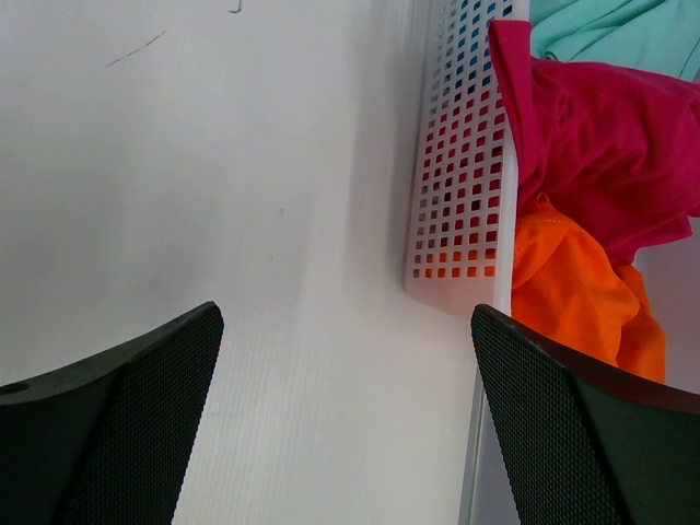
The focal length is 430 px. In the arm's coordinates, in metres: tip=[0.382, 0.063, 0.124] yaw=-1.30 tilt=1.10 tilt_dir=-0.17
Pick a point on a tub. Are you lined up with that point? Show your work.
Tub: at (459, 164)
Where the gripper would land if it went straight down: (214, 303)
Error right in the image ≈ 0.141 m
Error up in the image ≈ 0.093 m
Image right, in the arm's axes = (cos(yaw), sin(yaw)) = (cos(-1.30), sin(-1.30)) = (0.267, -0.964)
Image up, in the arm's axes = (-sin(yaw), cos(yaw)) = (0.964, 0.267)
Move = error right · image right + error up · image up = 0.141 · (0.267, -0.964) + 0.093 · (0.964, 0.267) = (0.127, -0.111) m
New position = tip + move = (0.382, 0.063) + (0.127, -0.111) = (0.509, -0.048) m
Length of the move = √(0.127² + (-0.111)²) = 0.169 m
Lined up (within 0.02 m)? 0.169 ≥ 0.02, so no
